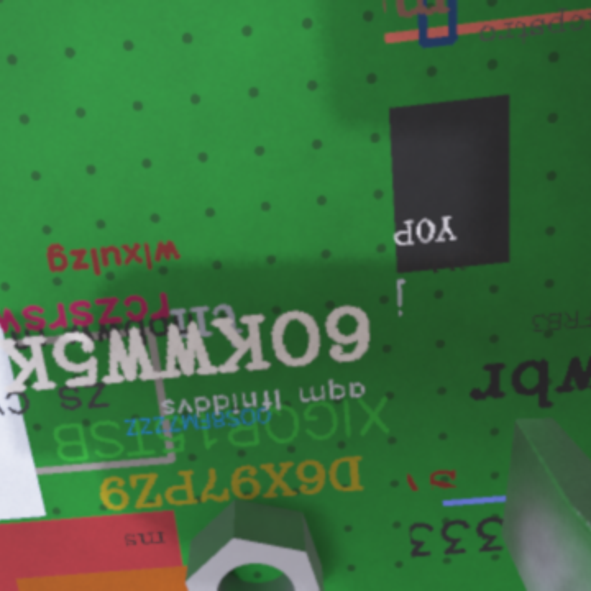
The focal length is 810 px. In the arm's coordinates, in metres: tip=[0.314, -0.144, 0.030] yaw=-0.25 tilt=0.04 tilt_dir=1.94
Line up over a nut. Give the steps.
Nut: pixel (253, 542)
Spot straight below the gripper: (202, 331)
Gap right in the picture ≈ 0.009 m
Gap up in the picture ≈ -0.040 m
Picture right, in the arm's axes = (cos(yaw), sin(yaw)) = (cos(-0.25), sin(-0.25)) = (0.969, -0.247)
Picture up, in the arm's axes = (-sin(yaw), cos(yaw)) = (0.247, 0.969)
Move = gap right * picture right + gap up * picture up = 0.009 * (0.969, -0.247) + (-0.040) * (0.247, 0.969) = (-0.001, -0.041) m
Goal = tip + move = (0.314, -0.144) + (-0.001, -0.041) = (0.313, -0.185) m
Distance to move = sqrt((-0.001)^2 + (-0.041)^2) = 0.041 m
Lined up before the move (within 0.02 m)? 0.041 >= 0.02, so no
